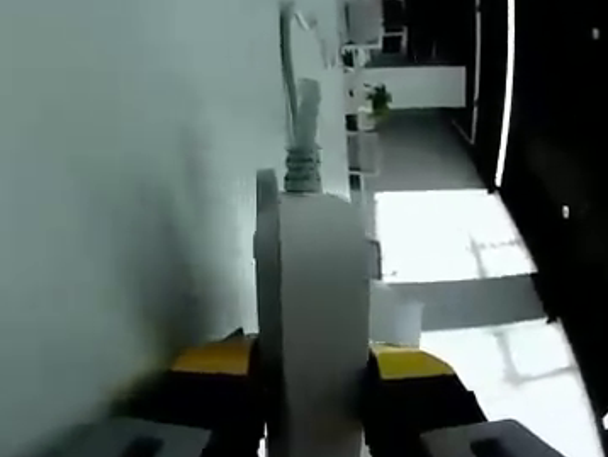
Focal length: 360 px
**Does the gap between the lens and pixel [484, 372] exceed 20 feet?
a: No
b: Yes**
a

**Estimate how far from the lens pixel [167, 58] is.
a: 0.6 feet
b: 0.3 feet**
b

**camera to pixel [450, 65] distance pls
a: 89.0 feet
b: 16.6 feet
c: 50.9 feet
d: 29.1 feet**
b

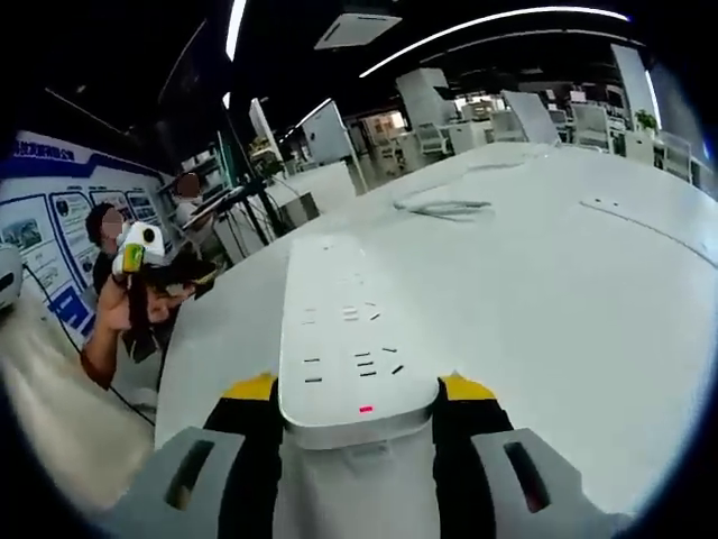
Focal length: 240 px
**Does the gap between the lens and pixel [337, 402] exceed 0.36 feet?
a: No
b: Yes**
a

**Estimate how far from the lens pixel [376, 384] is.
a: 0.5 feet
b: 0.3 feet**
b

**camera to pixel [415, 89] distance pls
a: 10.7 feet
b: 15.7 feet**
b

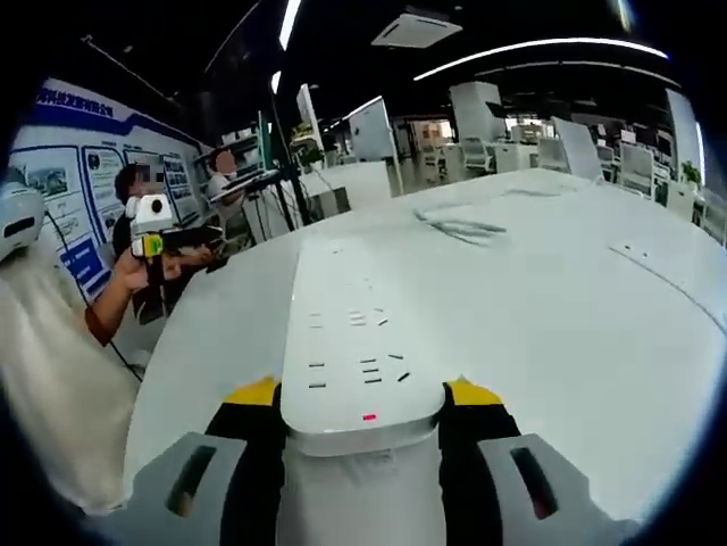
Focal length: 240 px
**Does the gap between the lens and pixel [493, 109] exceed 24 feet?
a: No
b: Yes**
a

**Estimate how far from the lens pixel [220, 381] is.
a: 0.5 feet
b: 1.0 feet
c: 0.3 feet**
a

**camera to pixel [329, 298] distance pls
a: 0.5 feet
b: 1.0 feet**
a

